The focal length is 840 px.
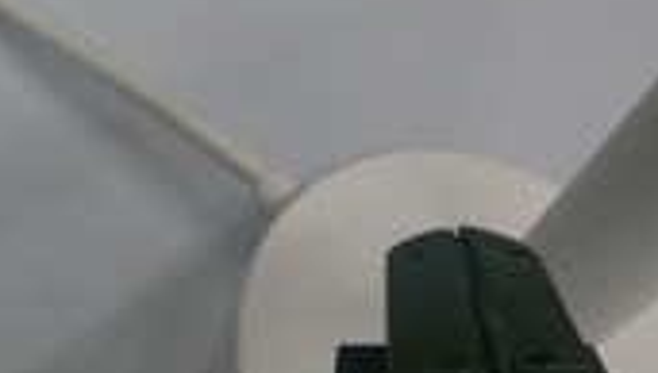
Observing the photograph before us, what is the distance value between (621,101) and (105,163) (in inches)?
6.24

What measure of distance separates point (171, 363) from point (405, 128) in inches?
3.72

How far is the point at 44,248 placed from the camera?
182 mm

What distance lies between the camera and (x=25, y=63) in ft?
0.69

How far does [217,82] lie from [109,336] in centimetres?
7.7

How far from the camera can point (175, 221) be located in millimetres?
194

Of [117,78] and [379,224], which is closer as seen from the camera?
[379,224]

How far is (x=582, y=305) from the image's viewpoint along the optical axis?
109 mm

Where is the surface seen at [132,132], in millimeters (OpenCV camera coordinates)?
(-47, -13, 206)

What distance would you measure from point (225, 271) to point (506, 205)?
65 mm

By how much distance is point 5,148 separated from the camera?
19.4 cm

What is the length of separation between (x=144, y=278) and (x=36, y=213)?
2.8 centimetres

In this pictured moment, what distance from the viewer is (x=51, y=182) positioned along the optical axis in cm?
19.2

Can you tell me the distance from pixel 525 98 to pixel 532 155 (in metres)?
0.02

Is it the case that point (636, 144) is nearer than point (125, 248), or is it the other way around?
point (636, 144)

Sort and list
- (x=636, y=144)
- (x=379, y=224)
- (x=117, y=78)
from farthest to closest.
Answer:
(x=117, y=78) > (x=379, y=224) > (x=636, y=144)

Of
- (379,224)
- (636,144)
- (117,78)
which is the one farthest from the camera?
(117,78)

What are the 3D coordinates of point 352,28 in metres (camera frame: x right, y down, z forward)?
(0.007, -0.046, 0.248)

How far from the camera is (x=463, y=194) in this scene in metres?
0.18

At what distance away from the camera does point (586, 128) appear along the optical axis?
25.0cm

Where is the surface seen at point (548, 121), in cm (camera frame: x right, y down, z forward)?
(6.6, -1.9, 24.8)

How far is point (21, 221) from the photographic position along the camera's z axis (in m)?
0.18
